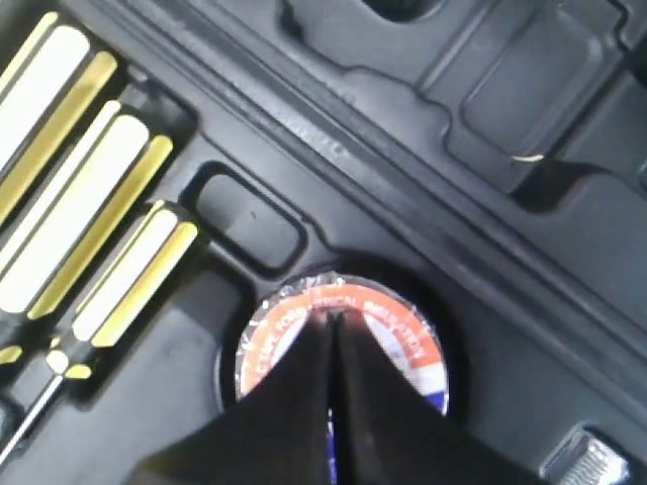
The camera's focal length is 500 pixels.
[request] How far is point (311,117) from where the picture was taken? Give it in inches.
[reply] About 4.6 in.
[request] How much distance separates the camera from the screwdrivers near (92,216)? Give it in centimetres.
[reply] About 12.8 cm.
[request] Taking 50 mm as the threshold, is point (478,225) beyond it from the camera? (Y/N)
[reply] Y.
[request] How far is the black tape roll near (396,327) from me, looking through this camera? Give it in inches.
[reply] About 4.5 in.
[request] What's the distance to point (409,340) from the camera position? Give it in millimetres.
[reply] About 115 mm.
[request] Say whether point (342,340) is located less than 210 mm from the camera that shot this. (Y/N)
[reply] Y.
